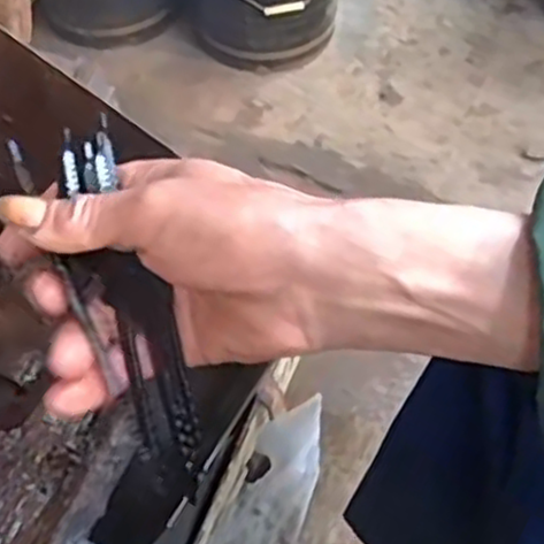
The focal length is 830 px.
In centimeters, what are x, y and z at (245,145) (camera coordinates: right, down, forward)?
(-5.5, -25.9, 167.9)

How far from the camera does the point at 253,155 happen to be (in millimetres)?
1663

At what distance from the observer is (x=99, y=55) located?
1.872 metres

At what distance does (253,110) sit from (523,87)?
0.573 meters

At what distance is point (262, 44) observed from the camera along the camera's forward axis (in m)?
1.749

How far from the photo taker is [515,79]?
177.1cm

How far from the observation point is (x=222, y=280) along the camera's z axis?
0.973 ft

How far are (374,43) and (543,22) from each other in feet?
1.286

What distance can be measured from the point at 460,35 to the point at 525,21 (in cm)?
15.1

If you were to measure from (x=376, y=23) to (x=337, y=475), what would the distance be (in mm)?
1143

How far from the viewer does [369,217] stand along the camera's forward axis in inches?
11.71

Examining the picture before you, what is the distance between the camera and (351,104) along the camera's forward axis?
1.824 meters

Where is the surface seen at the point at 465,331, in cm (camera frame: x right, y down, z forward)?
(7.1, 2.2, 30.8)

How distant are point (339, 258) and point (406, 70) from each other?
5.426 feet

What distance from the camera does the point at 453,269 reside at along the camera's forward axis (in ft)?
0.993

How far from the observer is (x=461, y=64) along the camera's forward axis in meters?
1.847

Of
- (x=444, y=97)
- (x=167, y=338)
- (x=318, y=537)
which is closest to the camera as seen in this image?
(x=167, y=338)

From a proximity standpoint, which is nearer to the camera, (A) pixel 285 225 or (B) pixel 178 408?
(A) pixel 285 225

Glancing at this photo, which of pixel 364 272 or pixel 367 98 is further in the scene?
pixel 367 98

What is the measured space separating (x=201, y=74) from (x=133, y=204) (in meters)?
1.609

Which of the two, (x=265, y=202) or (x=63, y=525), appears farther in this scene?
(x=63, y=525)

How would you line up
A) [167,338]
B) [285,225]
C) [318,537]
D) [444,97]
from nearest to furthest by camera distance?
[285,225], [167,338], [318,537], [444,97]

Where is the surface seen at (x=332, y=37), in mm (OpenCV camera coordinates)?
(139, -539, 1886)
